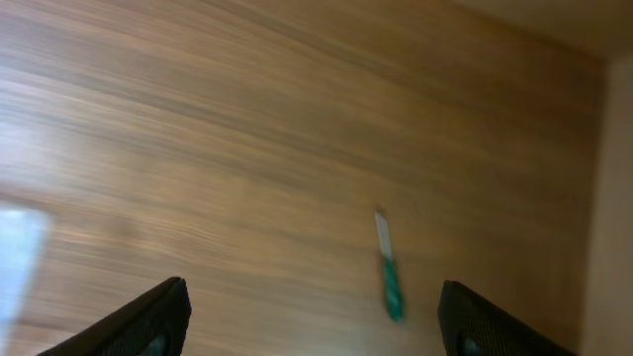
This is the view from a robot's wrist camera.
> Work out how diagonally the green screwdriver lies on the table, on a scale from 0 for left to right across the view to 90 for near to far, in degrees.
78 deg
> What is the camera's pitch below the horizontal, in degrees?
75 deg
